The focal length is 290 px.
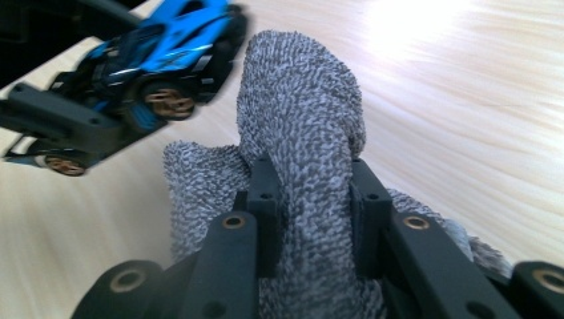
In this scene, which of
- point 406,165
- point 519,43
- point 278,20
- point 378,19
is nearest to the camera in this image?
point 406,165

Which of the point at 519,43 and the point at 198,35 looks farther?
the point at 519,43

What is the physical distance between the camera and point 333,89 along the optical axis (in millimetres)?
94

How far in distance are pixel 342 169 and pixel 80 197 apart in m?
0.254

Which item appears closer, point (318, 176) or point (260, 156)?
point (318, 176)

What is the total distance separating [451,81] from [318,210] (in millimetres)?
216

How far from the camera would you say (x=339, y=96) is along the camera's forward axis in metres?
0.094

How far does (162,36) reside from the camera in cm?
12.6

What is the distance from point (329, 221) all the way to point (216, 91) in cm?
7.6

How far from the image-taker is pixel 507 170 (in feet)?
0.599

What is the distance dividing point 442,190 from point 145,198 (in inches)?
8.53

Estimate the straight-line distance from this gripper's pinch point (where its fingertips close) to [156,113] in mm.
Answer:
70

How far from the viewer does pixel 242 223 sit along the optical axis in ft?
0.223

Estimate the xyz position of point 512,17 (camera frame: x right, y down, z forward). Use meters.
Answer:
(0.209, -0.128, 0.259)

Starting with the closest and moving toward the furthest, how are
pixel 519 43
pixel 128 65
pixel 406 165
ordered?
pixel 128 65
pixel 406 165
pixel 519 43

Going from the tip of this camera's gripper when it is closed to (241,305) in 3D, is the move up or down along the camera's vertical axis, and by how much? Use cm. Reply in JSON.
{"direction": "down", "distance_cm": 1.7}

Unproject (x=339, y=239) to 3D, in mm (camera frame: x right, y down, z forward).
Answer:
(15, 20, 73)

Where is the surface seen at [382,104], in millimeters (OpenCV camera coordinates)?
(82, -45, 235)

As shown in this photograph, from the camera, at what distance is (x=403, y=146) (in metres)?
0.208

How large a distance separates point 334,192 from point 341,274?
2.1 cm

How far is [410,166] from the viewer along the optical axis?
19.8 cm

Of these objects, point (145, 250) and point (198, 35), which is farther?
point (145, 250)

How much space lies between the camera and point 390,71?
254 millimetres

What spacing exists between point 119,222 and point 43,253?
0.063 meters

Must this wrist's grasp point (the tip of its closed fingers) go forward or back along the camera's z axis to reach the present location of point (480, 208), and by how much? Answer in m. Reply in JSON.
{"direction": "forward", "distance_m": 0.061}

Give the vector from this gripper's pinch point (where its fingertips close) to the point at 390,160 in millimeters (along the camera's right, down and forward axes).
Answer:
(68, -6, 92)

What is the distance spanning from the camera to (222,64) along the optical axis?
0.118m
